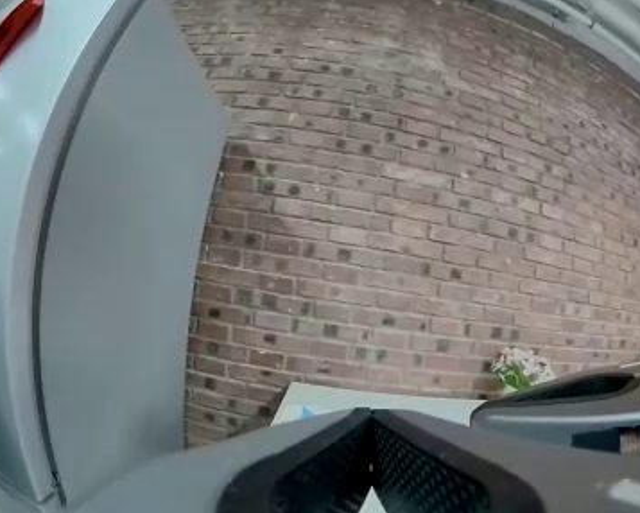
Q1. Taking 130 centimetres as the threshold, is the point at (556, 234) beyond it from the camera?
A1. no

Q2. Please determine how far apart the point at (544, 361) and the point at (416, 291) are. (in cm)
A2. 45.9

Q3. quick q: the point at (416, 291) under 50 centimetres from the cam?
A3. no

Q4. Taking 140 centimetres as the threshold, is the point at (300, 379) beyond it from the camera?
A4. no

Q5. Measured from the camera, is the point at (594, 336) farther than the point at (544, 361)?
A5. yes

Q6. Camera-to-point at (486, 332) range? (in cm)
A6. 74.4

